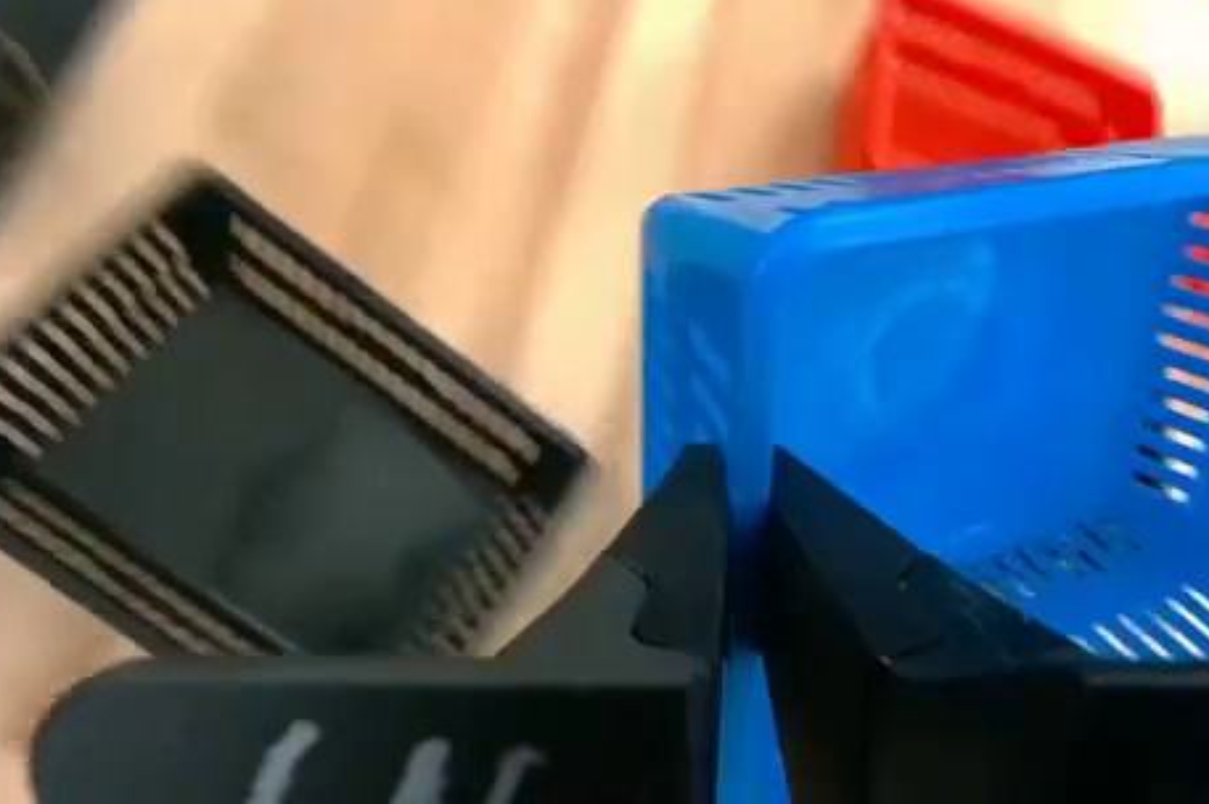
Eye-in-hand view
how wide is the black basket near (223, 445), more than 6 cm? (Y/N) Y
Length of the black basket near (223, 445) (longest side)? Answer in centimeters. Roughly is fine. 16 cm
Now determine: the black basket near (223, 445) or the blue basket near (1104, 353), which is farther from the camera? The black basket
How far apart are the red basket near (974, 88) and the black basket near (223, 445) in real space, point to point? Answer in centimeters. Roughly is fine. 36 cm
